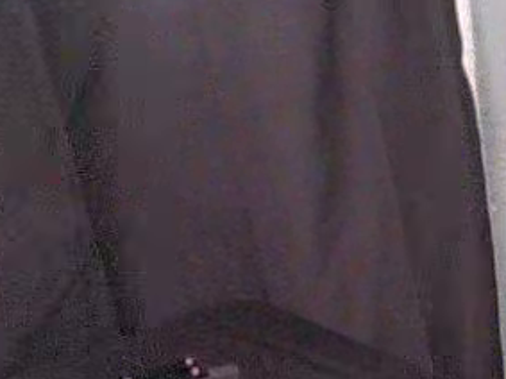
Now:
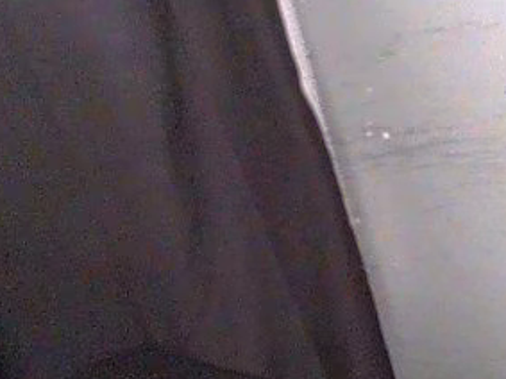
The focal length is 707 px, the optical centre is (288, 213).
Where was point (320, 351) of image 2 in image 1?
[431, 335]
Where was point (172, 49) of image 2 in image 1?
[335, 2]
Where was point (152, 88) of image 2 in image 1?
[309, 40]
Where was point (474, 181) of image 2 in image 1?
out of view
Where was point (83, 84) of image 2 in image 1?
[241, 27]
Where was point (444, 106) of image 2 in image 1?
out of view
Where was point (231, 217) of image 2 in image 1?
[365, 184]
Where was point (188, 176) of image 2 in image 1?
[329, 135]
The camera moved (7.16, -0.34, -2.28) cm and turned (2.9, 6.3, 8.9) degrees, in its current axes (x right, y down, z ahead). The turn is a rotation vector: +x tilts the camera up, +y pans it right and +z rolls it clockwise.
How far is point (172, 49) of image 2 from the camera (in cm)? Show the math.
Match in image 1: (335, 2)
Lens distortion: small
Without the rotation = (335, 2) rotated by (-2.9, -6.3, -8.9) degrees = (227, 41)
Parallax in x = 227 - 172 = 55 px
Pixels from centre = 227 - 288 = -61 px
Depth = (focal length × move right - pixels from centre × move ahead) / parallax = (707 × 7.16 - (-61) × (-2.28)) / 55 = (5062.12 - 139.08) / 55 = 4923.04 / 55 = 89.5 cm
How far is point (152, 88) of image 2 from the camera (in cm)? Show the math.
Match in image 1: (309, 40)
Lens distortion: small
Without the rotation = (309, 40) rotated by (-2.9, -6.3, -8.9) degrees = (207, 82)
Parallax in x = 207 - 152 = 55 px
Pixels from centre = 207 - 288 = -81 px
Depth = (focal length × move right - pixels from centre × move ahead) / parallax = (707 × 7.16 - (-81) × (-2.28)) / 55 = (5062.12 - 184.68) / 55 = 4877.44 / 55 = 88.7 cm
